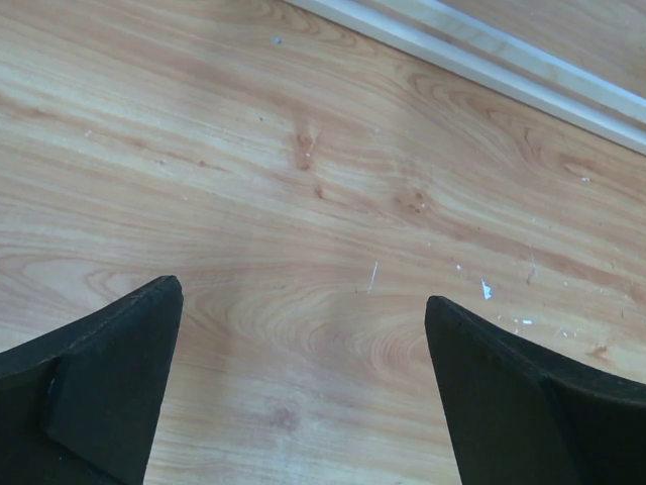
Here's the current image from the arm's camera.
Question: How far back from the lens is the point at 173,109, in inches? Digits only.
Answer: 10.3

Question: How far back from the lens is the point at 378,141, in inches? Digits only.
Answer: 12.4

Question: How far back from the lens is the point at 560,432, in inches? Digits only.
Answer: 2.8

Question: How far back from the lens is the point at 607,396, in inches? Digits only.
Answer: 2.6

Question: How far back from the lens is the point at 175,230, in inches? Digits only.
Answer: 9.7

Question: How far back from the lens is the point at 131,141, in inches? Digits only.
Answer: 9.7

